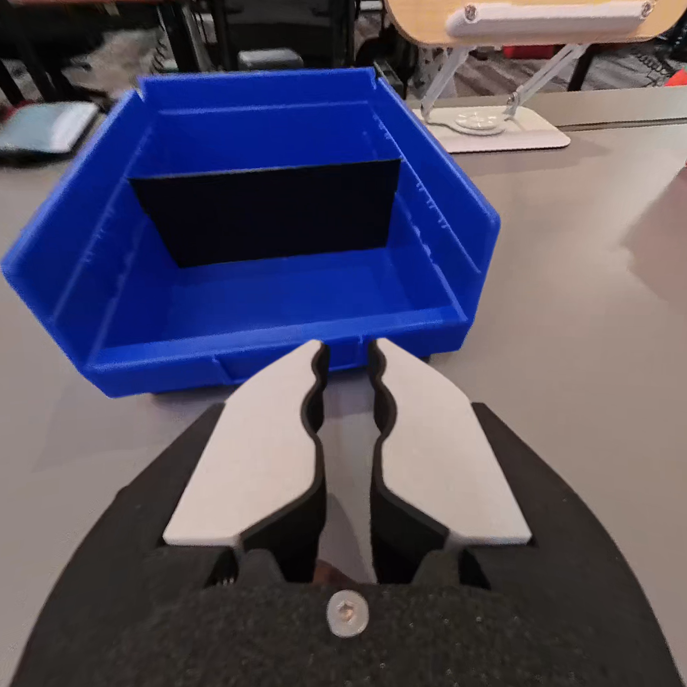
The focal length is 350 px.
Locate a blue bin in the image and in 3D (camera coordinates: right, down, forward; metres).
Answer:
(72, 243), at (-0.137, -0.050, 0.187)

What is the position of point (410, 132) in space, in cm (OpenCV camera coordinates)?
(4.8, -14.6, 25.7)

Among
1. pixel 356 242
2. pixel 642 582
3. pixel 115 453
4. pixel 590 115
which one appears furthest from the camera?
pixel 590 115

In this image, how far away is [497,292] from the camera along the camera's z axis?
0.287m

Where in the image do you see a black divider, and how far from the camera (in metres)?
(266,211), 0.283 metres

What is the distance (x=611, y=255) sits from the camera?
31.8 cm

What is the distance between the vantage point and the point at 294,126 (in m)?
0.368

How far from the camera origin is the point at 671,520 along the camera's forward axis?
0.542 ft

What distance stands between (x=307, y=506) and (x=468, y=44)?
0.481 m

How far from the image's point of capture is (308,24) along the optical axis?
148.9 centimetres

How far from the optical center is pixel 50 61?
2.198m

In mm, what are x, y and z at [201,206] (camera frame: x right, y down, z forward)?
(-105, -100, 273)

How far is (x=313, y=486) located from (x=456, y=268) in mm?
166

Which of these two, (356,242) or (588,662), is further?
(356,242)

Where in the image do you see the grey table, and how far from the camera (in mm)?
(590,360), 237 mm

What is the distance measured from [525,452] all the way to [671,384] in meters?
0.226

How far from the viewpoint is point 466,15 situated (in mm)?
361

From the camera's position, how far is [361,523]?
0.554ft

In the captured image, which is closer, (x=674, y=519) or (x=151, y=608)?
(x=151, y=608)

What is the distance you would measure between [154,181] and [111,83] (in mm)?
3941
